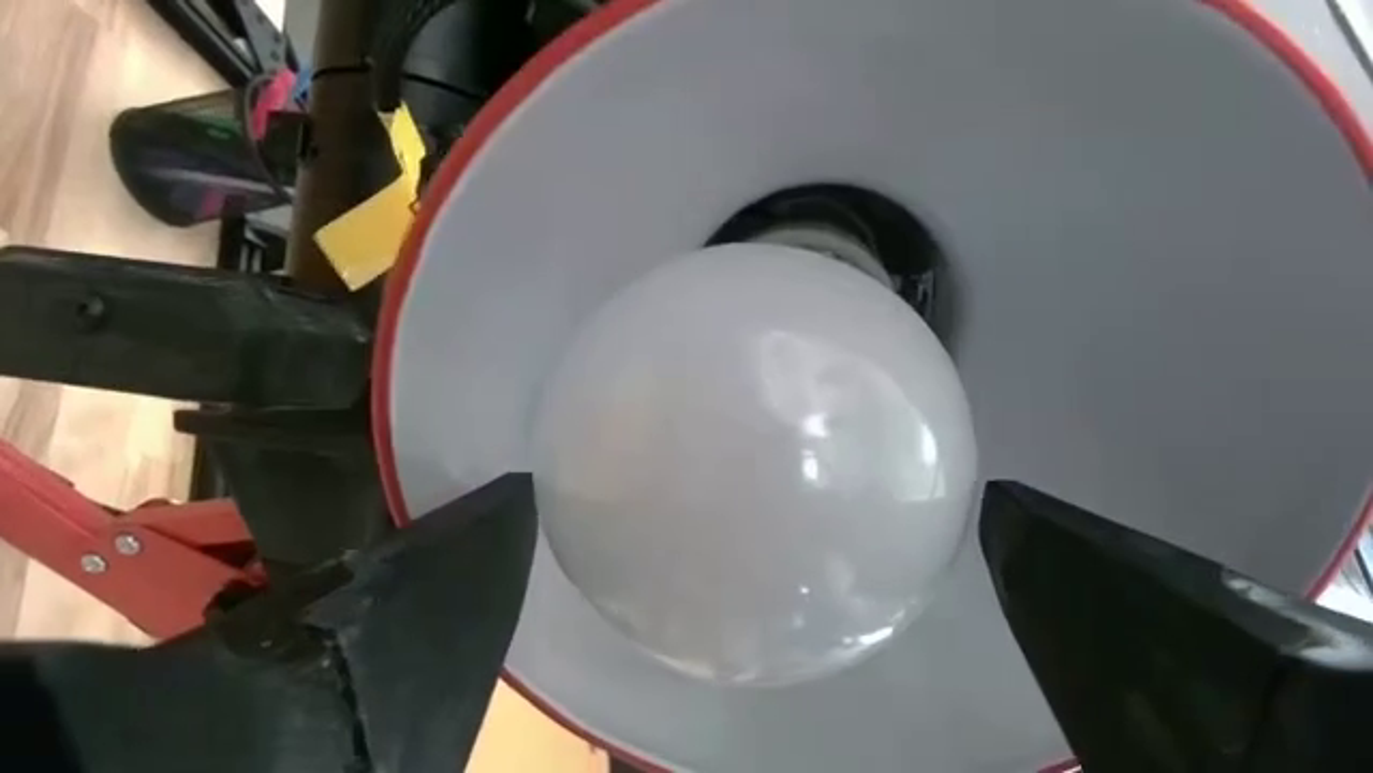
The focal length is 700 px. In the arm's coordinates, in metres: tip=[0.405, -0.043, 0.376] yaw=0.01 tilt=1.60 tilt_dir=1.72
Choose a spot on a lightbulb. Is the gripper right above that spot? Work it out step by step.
Lightbulb: at (756, 449)
Where the gripper would land: (761, 508)
Error right in the image ≈ -0.014 m
Error up in the image ≈ -0.015 m, after correcting for the viewing angle (in raw pixels, the point is above the landing spot)
Image right, in the arm's axes = (cos(yaw), sin(yaw)) = (cos(0.01), sin(0.01)) = (1.000, 0.010)
Image up, in the arm's axes = (-sin(yaw), cos(yaw)) = (-0.010, 1.000)
Move = error right · image right + error up · image up = -0.014 · (1.000, 0.010) + (-0.015) · (-0.010, 1.000) = (-0.014, -0.015) m
New position = tip + move = (0.405, -0.043) + (-0.014, -0.015) = (0.391, -0.058) m
Distance to move = √((-0.014)² + (-0.015)²) = 0.021 m
Lined up (within 0.02 m)? 0.021 ≥ 0.02, so no
